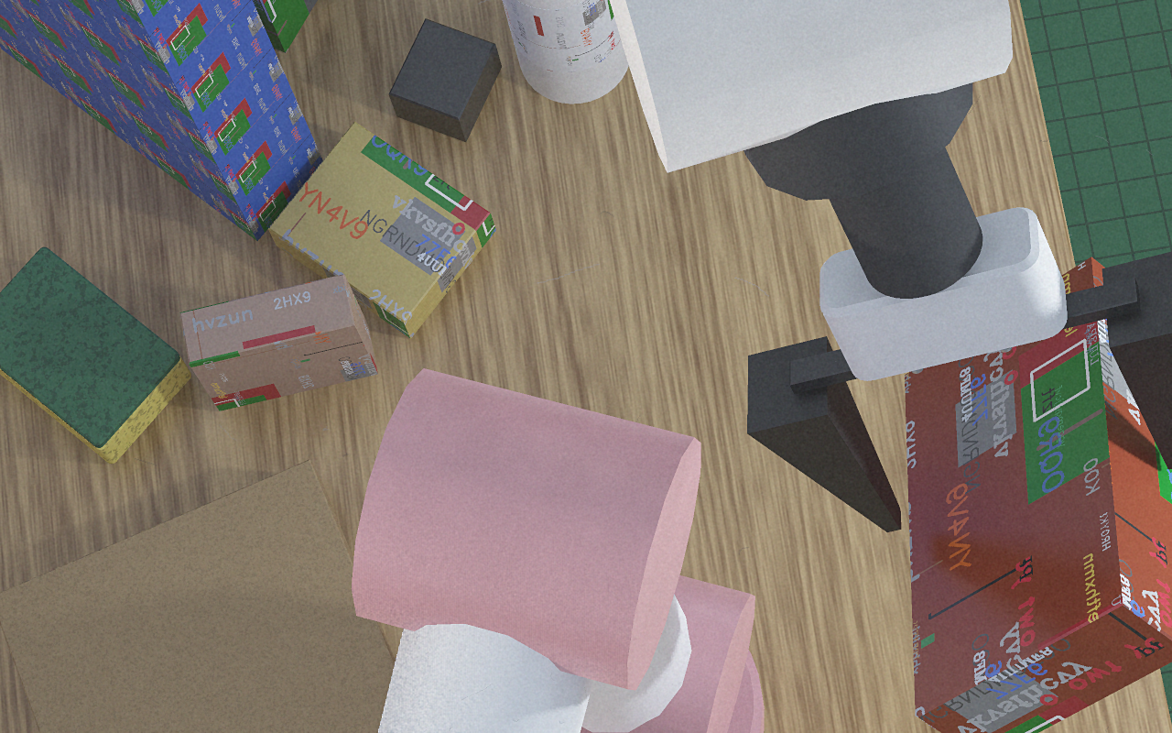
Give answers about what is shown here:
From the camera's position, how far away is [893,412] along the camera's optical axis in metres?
1.57

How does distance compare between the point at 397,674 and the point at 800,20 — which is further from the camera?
the point at 397,674

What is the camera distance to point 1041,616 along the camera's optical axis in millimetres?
1159

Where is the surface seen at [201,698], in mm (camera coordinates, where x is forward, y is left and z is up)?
(1523, 187, -162)

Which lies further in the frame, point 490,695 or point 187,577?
point 187,577

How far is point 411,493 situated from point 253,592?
47.7 cm

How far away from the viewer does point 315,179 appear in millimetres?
1611

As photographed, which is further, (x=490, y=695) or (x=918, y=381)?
(x=918, y=381)

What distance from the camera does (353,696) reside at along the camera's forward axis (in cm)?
151.6

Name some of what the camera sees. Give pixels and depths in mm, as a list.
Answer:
- sponge (84, 355): 1582 mm

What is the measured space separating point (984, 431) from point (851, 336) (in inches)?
5.00

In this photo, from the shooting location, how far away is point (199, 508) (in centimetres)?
155.4

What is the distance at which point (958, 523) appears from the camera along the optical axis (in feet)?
4.02

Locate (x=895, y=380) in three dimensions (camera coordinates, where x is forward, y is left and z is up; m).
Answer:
(1.575, -0.156, -0.007)

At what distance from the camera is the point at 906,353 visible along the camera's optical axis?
1144mm

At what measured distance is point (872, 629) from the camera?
5.035ft

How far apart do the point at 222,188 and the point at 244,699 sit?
0.26m

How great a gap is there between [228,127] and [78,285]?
0.14 metres
